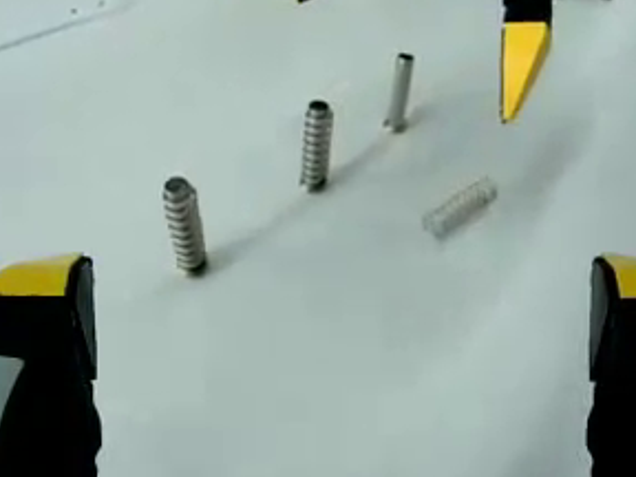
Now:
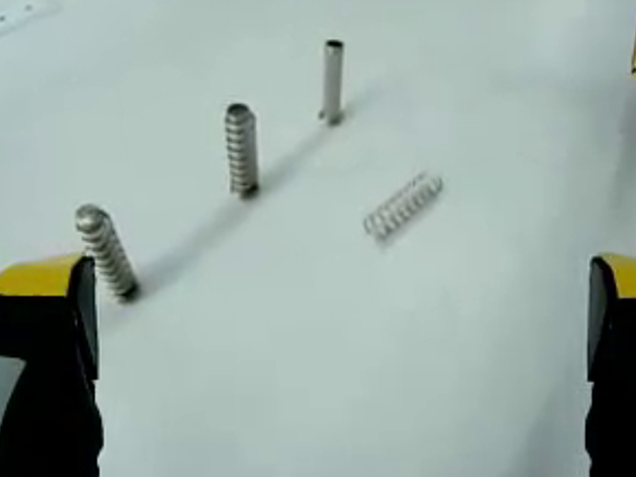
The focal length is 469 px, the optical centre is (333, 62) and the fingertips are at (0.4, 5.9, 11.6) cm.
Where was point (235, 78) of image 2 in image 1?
[305, 83]
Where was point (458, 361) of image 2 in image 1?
[500, 353]
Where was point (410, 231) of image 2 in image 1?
[464, 234]
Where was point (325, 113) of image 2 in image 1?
[390, 121]
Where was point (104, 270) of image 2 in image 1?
[179, 244]
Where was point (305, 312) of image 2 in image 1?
[363, 298]
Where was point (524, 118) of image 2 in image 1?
[573, 138]
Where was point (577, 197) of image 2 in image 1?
[616, 214]
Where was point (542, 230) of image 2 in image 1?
[584, 240]
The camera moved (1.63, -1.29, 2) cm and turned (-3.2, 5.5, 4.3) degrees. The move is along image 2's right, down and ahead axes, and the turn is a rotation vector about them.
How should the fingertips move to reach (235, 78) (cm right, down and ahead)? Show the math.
Match in image 1: (305, 83)
Lens distortion: too large to triangulate
Depth: about 35.6 cm
Right of the camera: about -7.6 cm
Down from the camera: about 1.2 cm
Offset = (right, down, depth) - fingertips = (-7.6, 1.2, 35.6) - (0.4, 5.9, 11.6) = (-8.0, -4.7, 24.0) cm
Between the fingers? no
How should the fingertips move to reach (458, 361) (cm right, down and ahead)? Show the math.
Match in image 1: (500, 353)
Lens distortion: large, but it mostly cancels out here
With the camera's turn undone = (500, 353) rotated by (3.2, -5.5, -4.3) degrees = (465, 299)
Shift in y = 299 - 361 = -62 px
Pixels from centre = 299 - 62 = 237 px
Depth = (focal length * move down - pixels from centre * move ahead) / shift = (469 * (-1.29) - 237 * 2) / (-62) = (-605.01 - 474) / (-62) = -1079.01 / (-62) = 17.4 cm
Right of the camera: about 5.6 cm
Down from the camera: about 13.4 cm
Offset = (right, down, depth) - fingertips = (5.6, 13.4, 17.4) - (0.4, 5.9, 11.6) = (5.2, 7.5, 5.8) cm
Between the fingers? no
